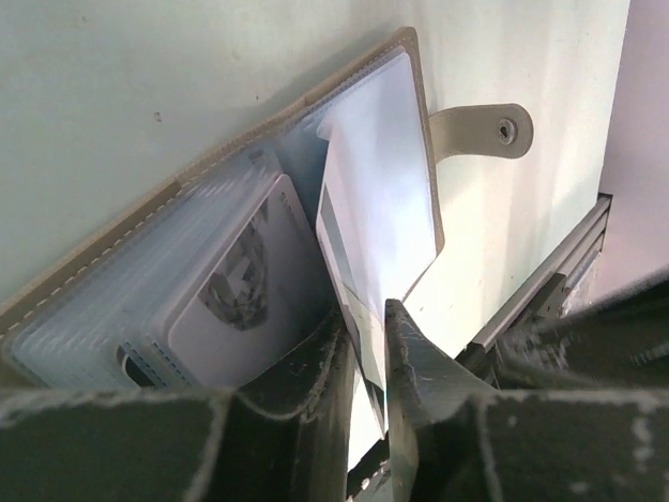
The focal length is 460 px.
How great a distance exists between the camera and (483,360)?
30.2 centimetres

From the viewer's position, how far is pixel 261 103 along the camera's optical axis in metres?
0.13

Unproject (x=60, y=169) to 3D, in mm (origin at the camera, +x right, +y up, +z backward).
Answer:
(-53, 16, -94)

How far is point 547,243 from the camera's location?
380 mm

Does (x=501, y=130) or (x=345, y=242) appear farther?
(x=501, y=130)

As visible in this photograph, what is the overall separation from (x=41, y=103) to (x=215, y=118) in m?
0.04

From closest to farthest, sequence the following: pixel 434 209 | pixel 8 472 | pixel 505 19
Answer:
1. pixel 8 472
2. pixel 434 209
3. pixel 505 19

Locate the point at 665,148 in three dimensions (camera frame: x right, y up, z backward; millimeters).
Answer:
(384, 120, -501)

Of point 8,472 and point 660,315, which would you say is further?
point 660,315

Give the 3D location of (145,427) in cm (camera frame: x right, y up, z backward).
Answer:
(-1.3, -1.2, -3.3)

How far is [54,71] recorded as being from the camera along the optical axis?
3.53 inches

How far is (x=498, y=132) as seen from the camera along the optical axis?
17.5 centimetres

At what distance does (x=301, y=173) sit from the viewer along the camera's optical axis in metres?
0.12

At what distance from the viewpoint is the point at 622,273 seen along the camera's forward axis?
0.59 m

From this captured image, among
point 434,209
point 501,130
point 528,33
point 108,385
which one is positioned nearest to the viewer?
point 108,385

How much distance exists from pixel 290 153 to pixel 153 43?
0.04 metres

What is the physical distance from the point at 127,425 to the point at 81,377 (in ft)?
0.21

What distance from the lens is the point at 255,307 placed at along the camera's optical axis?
0.11m

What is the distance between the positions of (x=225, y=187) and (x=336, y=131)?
39mm

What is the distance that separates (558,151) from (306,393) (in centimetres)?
33.7

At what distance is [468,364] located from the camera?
29.0 centimetres

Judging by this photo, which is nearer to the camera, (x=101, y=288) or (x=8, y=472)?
(x=8, y=472)
